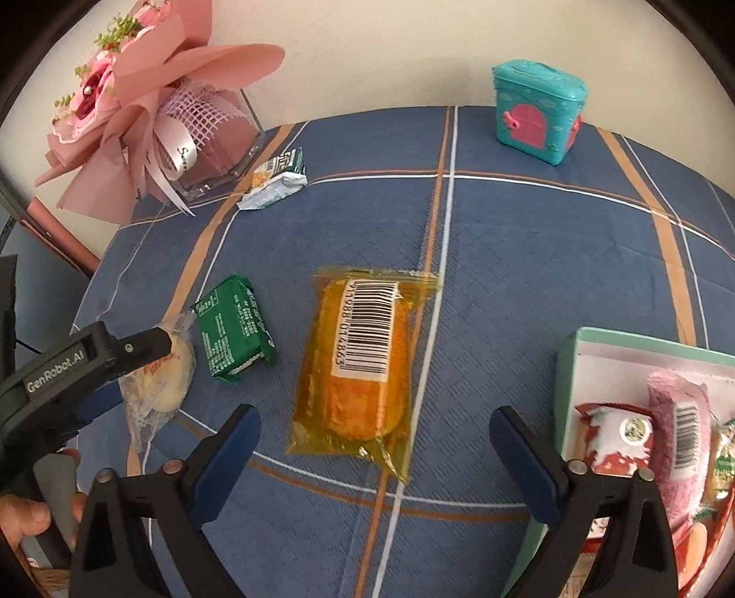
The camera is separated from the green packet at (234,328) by 162 mm.
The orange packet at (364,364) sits 116 mm from the camera.
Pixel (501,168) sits 197 mm from the camera.
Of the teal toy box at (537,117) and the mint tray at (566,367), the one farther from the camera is the teal toy box.
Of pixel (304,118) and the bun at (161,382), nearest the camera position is the bun at (161,382).
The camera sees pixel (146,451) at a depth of 166 mm.
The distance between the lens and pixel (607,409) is 96 mm.
